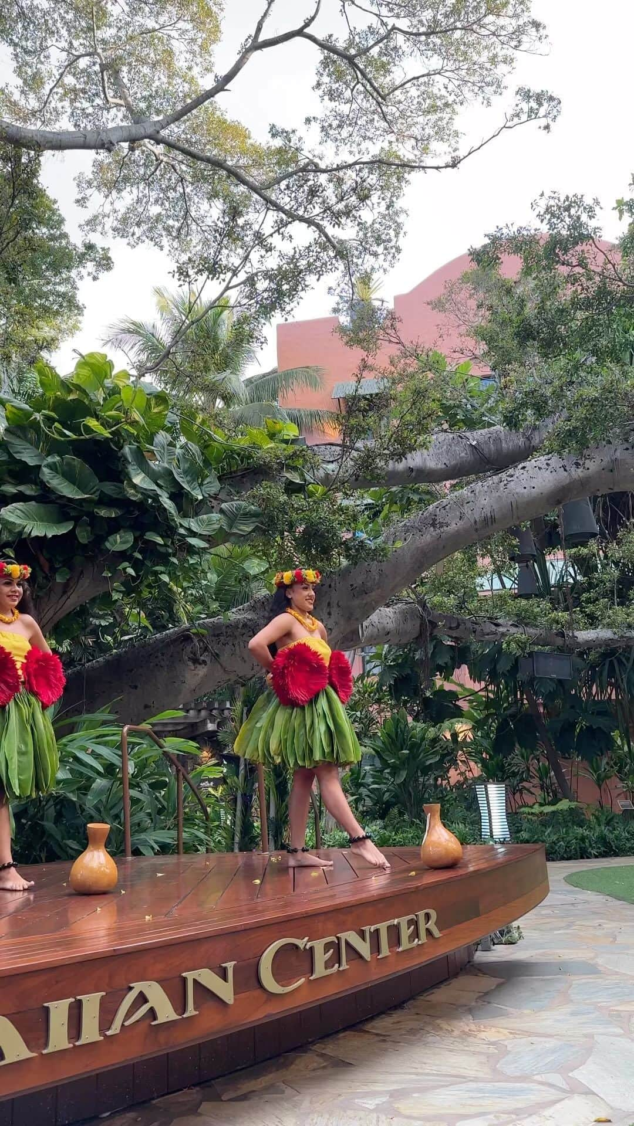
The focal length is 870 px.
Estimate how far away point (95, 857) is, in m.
3.141
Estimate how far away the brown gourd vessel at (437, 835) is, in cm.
366.0
